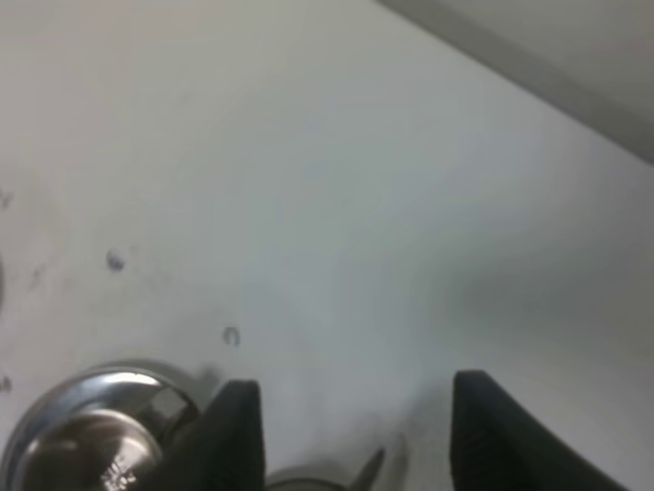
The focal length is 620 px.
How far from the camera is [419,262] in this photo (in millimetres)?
312

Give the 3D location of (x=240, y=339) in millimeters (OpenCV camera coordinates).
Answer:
(-43, 44, 298)

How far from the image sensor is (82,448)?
0.302 feet

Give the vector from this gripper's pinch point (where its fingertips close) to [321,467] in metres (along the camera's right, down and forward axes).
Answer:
(-0.006, 0.070, 0.163)

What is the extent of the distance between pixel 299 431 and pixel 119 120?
0.18 meters

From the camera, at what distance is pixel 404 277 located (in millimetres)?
310

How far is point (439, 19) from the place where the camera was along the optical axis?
389 millimetres

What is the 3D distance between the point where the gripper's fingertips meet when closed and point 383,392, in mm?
179

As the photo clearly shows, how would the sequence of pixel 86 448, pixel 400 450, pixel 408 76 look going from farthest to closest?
1. pixel 408 76
2. pixel 400 450
3. pixel 86 448

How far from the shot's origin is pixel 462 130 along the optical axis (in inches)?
13.12

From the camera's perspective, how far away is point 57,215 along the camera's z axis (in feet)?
1.03

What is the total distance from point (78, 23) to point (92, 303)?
0.512 feet

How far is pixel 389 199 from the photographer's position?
1.052 feet

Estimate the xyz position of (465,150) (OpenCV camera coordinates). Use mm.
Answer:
(72, -51, 330)

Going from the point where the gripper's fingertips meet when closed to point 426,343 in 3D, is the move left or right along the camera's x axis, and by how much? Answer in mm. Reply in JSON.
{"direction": "right", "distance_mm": 44}

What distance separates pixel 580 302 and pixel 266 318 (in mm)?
155

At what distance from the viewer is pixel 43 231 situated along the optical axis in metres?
0.31

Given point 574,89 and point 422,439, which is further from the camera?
point 574,89

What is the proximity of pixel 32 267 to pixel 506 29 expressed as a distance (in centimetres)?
28.9

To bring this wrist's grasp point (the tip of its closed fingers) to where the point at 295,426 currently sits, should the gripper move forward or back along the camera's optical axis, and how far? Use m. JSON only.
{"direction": "forward", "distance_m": 0.168}

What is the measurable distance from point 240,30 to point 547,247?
0.20 meters

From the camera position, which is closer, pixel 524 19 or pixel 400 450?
pixel 400 450

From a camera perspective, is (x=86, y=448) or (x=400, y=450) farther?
(x=400, y=450)

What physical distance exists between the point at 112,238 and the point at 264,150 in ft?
0.29

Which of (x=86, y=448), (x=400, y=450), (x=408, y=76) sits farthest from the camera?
(x=408, y=76)

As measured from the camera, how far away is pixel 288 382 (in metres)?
0.29

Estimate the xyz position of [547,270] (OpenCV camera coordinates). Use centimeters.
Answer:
(10.9, 1.2, 31.4)
